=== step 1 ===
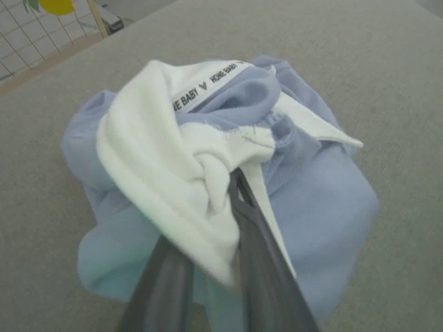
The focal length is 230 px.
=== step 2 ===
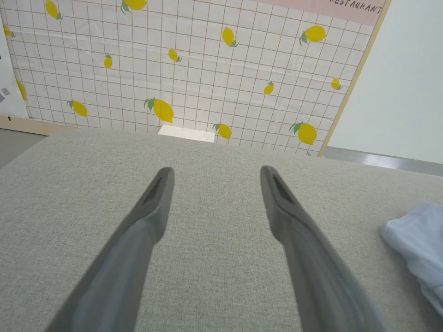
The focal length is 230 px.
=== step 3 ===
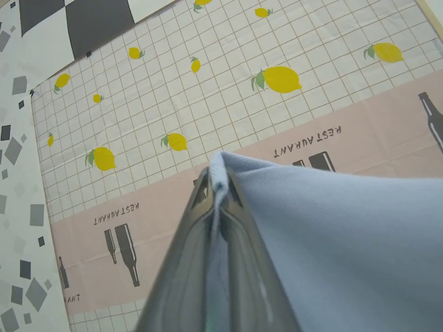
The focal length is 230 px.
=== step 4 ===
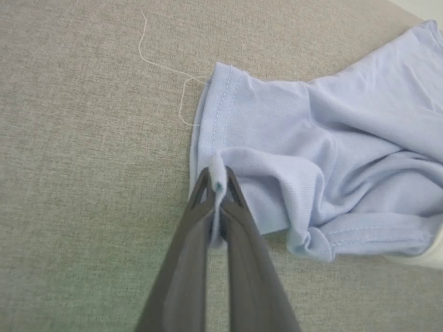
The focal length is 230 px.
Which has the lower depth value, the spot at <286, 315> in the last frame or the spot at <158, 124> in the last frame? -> the spot at <286, 315> in the last frame
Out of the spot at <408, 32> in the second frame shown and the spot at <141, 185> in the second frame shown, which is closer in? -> the spot at <141, 185> in the second frame shown
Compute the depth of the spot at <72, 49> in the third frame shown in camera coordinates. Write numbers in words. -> eighty centimetres
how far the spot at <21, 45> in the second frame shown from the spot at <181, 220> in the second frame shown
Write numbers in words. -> ninety-seven centimetres
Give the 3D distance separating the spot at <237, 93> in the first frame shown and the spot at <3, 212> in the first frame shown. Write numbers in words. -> twenty-one centimetres
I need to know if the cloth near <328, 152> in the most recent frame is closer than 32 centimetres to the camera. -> yes
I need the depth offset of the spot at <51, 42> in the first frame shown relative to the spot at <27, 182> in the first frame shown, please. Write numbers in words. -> forty-three centimetres
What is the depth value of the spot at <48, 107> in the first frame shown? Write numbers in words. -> twenty-three centimetres
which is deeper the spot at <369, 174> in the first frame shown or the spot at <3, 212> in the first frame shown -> the spot at <369, 174> in the first frame shown
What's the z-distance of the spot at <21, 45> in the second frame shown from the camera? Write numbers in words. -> seventy-three centimetres
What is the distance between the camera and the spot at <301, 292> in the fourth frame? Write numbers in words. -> fourteen centimetres
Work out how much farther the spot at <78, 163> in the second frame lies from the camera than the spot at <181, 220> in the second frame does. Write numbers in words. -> six centimetres
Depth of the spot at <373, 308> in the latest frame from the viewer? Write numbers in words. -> sixteen centimetres
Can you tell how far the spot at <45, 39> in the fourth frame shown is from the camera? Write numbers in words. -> thirteen centimetres
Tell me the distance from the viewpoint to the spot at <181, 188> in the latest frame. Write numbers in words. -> thirteen centimetres
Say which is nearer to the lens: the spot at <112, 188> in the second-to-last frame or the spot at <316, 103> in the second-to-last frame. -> the spot at <316, 103> in the second-to-last frame
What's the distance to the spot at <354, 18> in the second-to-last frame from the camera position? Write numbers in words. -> sixty centimetres
